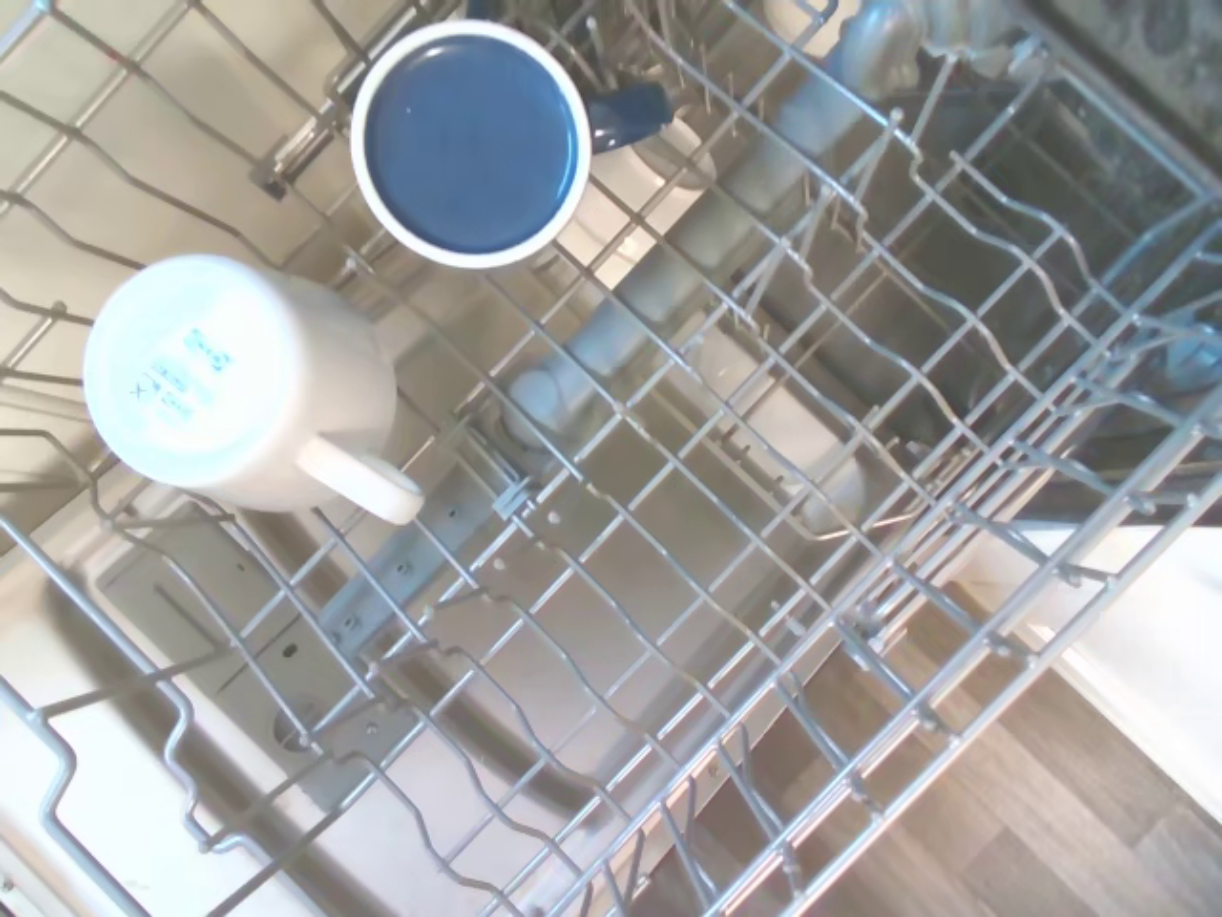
3D distance between the small white mug at x=237, y=383 and the dark navy mug at x=470, y=146 ... 120 millimeters
the dark navy mug at x=470, y=146 span across ... 84 millimeters
the dark navy mug at x=470, y=146 observed depth ... 410 millimeters
